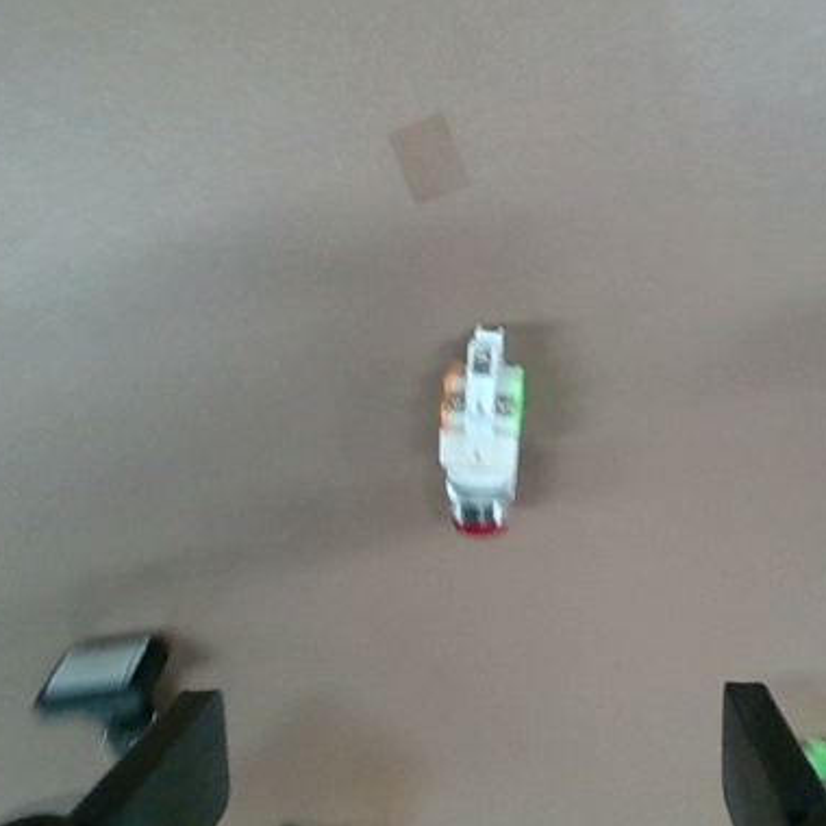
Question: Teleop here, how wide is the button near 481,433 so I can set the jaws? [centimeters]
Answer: The button near 481,433: about 3.1 centimeters.

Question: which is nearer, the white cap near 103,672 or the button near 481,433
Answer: The button.

